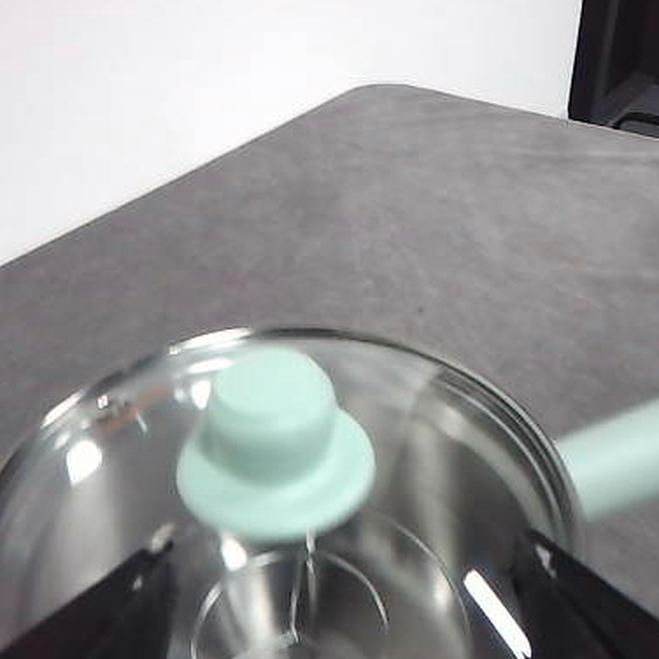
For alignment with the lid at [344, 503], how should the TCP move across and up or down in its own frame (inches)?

It's 0.1in left and 1.0in down in the gripper's frame.

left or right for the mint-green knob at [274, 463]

Left, as far as I can tell.

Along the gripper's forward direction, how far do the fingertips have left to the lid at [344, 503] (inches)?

2.4in ahead.

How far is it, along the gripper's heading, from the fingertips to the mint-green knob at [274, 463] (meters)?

0.060m along the approach axis.

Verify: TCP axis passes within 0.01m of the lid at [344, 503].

no

